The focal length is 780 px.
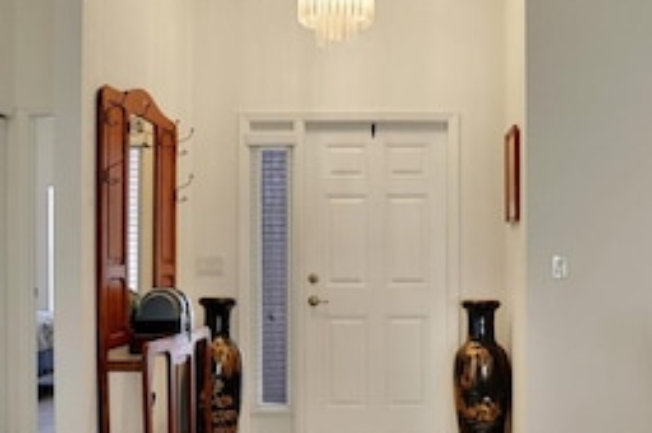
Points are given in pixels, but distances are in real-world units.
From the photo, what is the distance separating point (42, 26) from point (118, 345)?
249 cm

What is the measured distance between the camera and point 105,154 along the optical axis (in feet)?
12.0

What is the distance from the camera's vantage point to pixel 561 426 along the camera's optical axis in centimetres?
386

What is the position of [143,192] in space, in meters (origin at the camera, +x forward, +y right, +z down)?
(4.21, -0.92, -0.11)

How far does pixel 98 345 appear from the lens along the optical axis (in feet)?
11.5

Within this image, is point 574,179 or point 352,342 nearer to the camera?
point 574,179

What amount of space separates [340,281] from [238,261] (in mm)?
649

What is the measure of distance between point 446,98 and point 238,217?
150 cm

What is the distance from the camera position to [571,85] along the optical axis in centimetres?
399

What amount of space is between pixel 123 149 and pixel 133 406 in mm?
1314

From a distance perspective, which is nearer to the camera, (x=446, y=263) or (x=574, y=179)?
(x=574, y=179)

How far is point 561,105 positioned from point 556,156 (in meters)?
0.27

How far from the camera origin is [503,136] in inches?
187

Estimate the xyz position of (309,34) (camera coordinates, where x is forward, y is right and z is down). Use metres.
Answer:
(4.96, -0.07, -1.11)

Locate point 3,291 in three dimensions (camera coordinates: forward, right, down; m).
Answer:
(5.08, -1.97, 0.49)

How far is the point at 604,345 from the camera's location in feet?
12.7

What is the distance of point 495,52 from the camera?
189 inches

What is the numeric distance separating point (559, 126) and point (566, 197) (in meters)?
0.37

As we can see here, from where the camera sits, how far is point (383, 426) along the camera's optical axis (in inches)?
188

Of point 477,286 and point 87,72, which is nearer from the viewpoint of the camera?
point 87,72

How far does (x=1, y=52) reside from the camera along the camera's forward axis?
5.11 m
